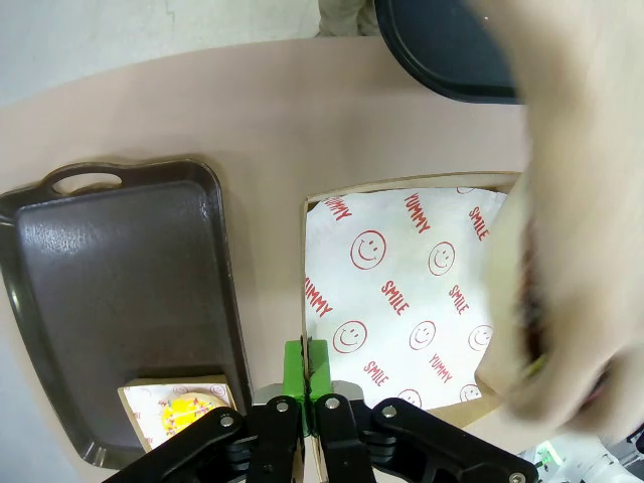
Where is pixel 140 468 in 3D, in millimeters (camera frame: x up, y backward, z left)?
(-56, -74, 45)

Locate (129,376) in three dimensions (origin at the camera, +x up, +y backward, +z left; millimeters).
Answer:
(-150, -372, 218)

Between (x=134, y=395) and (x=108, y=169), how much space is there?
9.63 inches

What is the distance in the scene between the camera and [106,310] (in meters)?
0.348

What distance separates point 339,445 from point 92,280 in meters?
0.356

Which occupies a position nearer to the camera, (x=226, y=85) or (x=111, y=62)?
(x=226, y=85)

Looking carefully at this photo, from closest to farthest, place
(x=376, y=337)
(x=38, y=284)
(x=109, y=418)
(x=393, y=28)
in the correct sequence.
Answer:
(x=376, y=337) → (x=393, y=28) → (x=38, y=284) → (x=109, y=418)

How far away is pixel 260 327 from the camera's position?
1.229 ft

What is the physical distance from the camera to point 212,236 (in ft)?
1.108

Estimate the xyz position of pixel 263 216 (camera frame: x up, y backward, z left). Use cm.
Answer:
(3.1, -34.6, 5.0)

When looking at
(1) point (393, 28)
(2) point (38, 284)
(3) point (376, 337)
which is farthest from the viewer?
(2) point (38, 284)

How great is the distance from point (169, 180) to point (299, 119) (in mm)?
134

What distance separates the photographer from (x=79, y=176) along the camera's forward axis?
311 millimetres

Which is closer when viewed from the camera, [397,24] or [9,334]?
[397,24]

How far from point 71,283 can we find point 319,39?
360 mm

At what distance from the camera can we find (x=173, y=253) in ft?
1.112

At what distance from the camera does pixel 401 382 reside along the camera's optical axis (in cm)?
16.7

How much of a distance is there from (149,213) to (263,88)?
0.162 m

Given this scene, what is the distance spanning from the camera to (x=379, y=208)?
0.140m

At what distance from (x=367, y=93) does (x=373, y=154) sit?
0.060m

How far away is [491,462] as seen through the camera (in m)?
0.068

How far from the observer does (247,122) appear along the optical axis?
322mm

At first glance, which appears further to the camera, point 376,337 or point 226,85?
point 226,85
